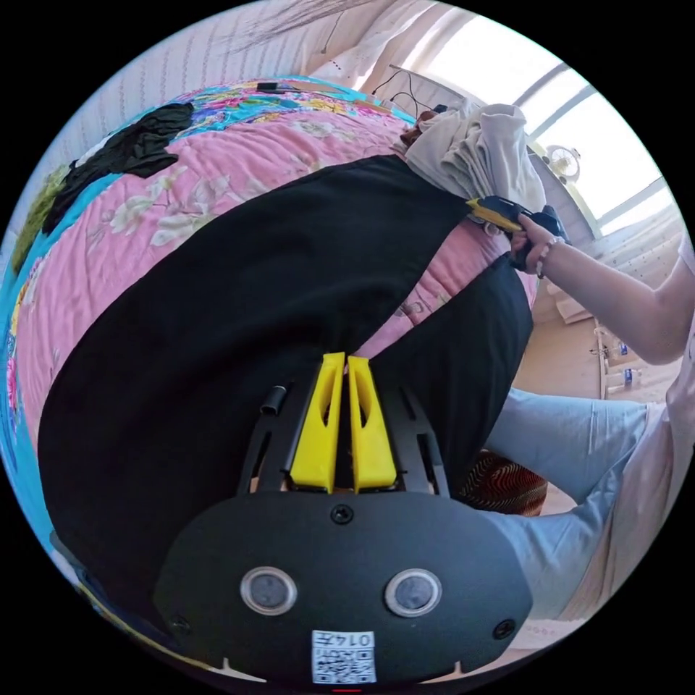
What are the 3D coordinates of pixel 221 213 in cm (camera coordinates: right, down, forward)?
(-19.4, -21.4, 22.8)

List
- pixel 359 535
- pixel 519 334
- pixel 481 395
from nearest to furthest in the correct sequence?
1. pixel 359 535
2. pixel 481 395
3. pixel 519 334

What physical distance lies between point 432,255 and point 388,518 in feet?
1.29

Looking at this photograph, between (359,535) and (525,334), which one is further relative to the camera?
(525,334)

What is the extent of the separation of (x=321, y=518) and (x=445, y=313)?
324 mm

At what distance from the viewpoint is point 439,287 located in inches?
12.77

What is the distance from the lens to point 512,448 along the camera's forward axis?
418 mm

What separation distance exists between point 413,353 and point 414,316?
0.06 m

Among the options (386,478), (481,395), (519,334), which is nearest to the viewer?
(386,478)

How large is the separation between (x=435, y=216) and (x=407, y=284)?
22.9 centimetres

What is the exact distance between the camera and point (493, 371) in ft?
1.06

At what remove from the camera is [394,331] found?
27.3 centimetres

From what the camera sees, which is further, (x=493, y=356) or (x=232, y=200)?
(x=493, y=356)

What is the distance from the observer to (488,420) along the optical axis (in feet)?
0.99

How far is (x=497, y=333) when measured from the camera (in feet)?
1.13

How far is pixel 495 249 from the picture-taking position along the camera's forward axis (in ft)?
1.43

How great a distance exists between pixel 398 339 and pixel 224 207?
0.33 m

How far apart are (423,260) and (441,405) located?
0.24 meters

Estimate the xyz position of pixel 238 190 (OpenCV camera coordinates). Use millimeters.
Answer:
(-184, -273, 242)

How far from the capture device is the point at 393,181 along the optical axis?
341mm

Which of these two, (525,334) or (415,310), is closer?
(415,310)

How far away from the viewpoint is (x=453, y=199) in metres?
0.39

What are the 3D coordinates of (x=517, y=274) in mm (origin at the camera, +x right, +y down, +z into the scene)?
(485, -230, 440)
